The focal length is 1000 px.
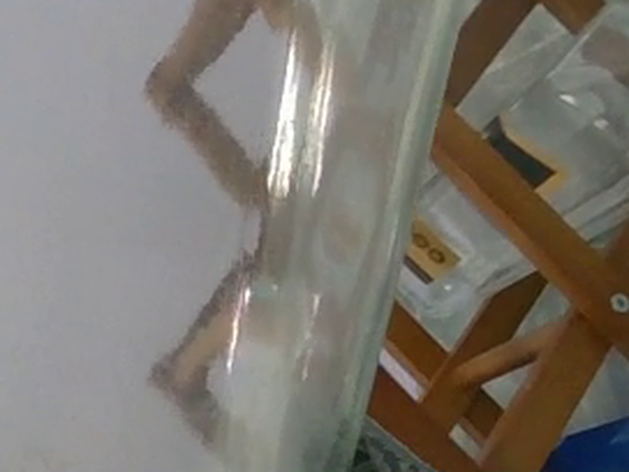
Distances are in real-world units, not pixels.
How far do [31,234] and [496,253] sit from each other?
0.398 metres

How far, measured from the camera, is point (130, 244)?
86 millimetres

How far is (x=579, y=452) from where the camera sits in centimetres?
40.8

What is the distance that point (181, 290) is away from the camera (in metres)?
0.089

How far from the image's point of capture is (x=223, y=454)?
99 mm

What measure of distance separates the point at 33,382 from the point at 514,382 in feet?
1.353

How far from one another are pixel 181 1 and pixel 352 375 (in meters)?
0.043

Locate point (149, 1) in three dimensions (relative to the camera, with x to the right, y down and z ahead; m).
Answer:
(-0.013, -0.018, 0.078)

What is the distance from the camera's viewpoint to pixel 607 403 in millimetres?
432

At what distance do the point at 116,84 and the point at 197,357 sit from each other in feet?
0.090

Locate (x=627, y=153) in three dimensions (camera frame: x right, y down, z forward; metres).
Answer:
(0.119, -0.031, 0.415)

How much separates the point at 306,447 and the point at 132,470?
0.059 ft

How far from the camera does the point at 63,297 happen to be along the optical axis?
3.43 inches

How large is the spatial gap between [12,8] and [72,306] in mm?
27

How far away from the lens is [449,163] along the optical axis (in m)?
0.397

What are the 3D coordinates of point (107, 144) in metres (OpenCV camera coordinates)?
(-0.017, -0.008, 0.082)

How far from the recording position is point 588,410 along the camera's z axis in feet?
1.429

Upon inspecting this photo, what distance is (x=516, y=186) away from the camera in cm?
40.3
